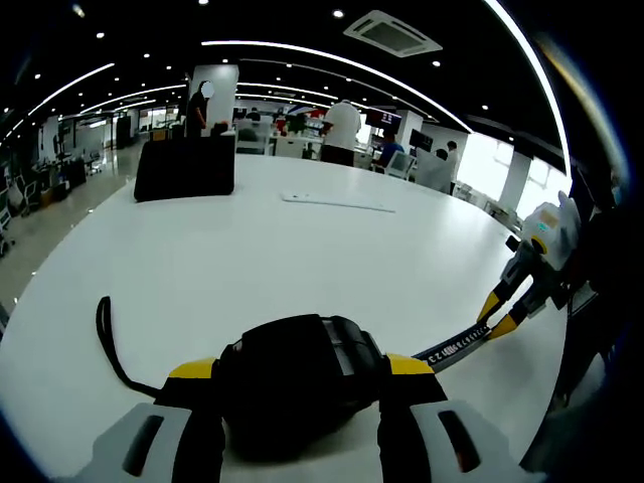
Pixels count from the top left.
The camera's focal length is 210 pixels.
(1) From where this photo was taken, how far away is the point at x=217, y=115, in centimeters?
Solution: 352.9
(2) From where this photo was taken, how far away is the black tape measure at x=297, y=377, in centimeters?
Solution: 7.2
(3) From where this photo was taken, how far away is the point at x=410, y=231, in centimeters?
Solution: 40.3
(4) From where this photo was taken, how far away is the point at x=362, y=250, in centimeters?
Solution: 30.6
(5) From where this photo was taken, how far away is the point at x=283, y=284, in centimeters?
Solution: 22.1
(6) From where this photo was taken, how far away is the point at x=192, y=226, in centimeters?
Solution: 27.9
